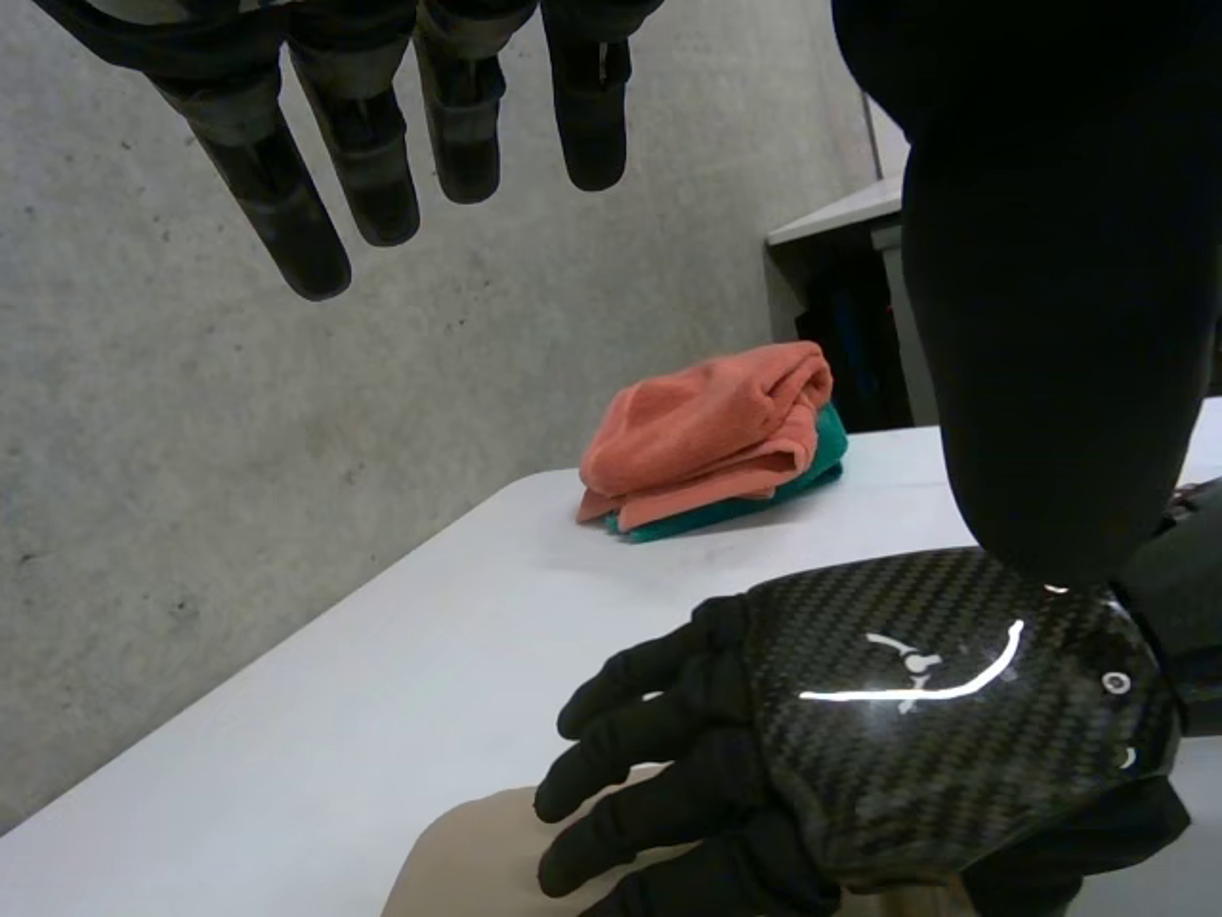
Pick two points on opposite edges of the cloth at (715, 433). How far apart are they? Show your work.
Physical size: about 21.4 cm
Opposite edges: (582, 464), (820, 410)
Size in the image = sqrt((820 - 582)^2 + (464 - 410)^2) = 244 px
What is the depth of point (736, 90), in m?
1.639
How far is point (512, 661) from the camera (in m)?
0.513
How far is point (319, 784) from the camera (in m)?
0.447
